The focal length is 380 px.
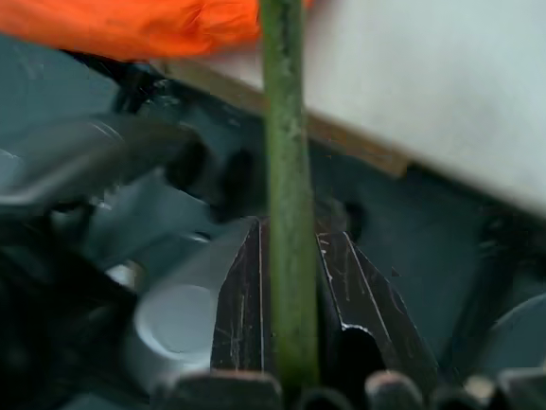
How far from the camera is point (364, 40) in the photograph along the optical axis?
0.569 ft

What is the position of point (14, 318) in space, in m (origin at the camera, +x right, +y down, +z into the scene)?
(-0.203, 0.089, 0.286)

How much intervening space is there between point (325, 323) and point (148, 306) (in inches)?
10.58

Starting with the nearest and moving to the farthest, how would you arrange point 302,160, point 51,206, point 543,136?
point 302,160 → point 543,136 → point 51,206

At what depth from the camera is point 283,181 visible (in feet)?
0.20

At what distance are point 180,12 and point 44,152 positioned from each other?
0.975ft

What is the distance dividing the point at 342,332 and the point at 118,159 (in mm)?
441

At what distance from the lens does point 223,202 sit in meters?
1.01

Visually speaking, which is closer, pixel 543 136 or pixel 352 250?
pixel 352 250

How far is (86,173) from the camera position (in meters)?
0.41

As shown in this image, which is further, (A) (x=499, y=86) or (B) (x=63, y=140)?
(B) (x=63, y=140)

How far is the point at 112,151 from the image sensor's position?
1.439 feet

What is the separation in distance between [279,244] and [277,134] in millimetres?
19

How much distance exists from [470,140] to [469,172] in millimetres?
14

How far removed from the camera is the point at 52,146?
393mm

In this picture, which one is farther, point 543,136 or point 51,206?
point 51,206

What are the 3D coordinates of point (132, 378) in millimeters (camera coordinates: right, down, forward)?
(-109, 134, 286)

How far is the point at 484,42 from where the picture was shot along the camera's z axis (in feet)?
0.53

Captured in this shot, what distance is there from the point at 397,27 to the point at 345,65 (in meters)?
0.03

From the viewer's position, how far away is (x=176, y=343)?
0.915 feet

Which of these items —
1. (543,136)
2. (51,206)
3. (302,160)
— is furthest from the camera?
(51,206)

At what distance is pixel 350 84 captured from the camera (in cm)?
17.4

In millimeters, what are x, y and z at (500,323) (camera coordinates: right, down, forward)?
(462, 241, 760)
